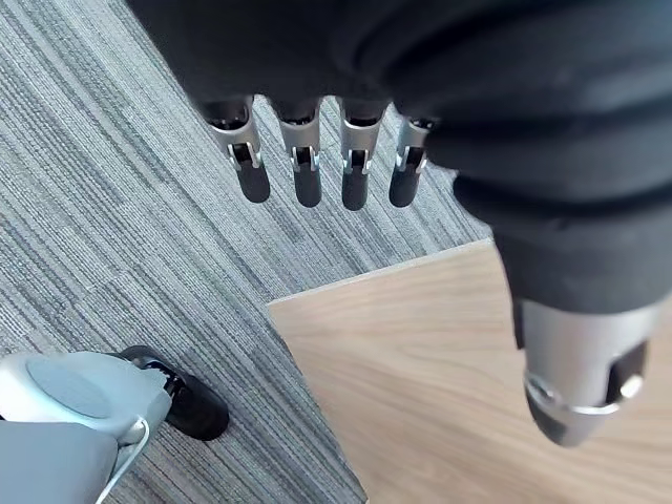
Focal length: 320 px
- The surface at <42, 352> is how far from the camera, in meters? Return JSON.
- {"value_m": 0.442}
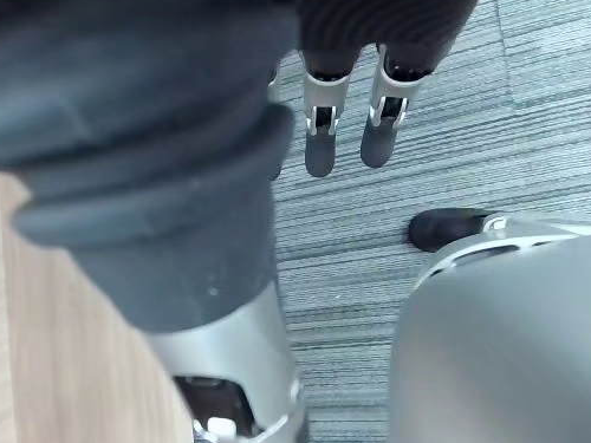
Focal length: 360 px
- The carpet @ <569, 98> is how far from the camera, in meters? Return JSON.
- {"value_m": 0.541}
